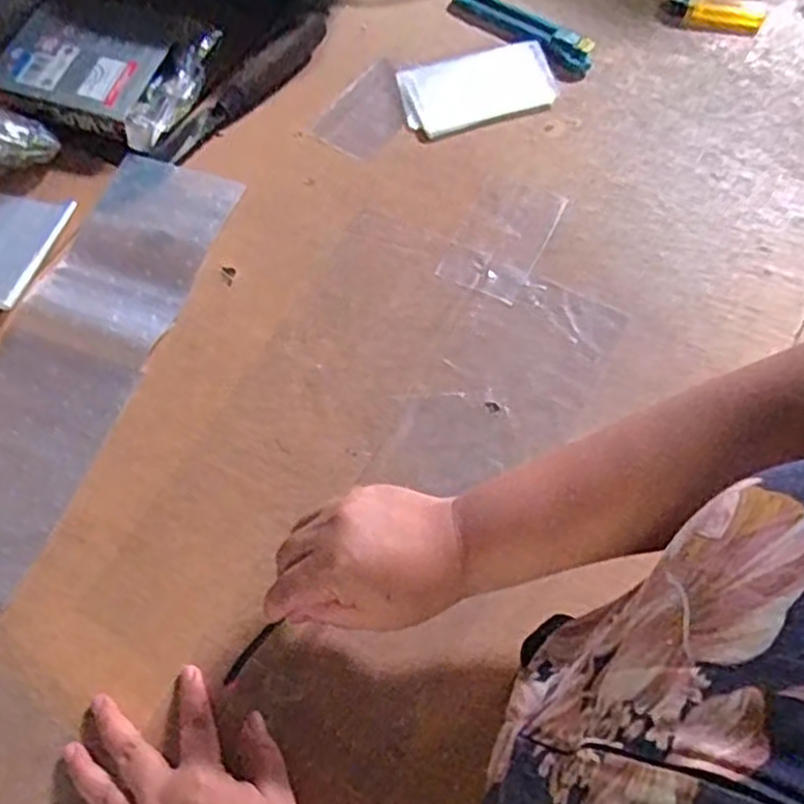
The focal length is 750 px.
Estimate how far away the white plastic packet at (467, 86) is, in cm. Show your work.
Edges: (403, 111), (551, 70)
True size ≈ 12.7 cm
Apparent size = sqrt((551 - 403)^2 + (111 - 70)^2) = 154 px
Distance = focal length * true size / apparent size = 750 * 12.7 / 154 = 61.9 cm
